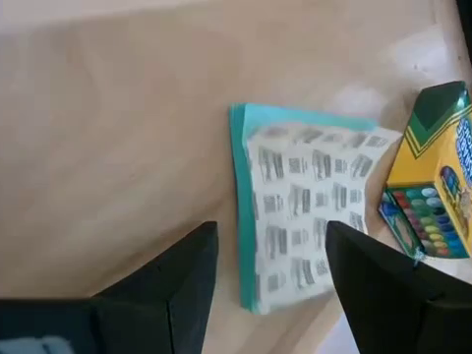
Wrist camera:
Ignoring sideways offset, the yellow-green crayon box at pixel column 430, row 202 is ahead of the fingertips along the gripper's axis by 3 in.
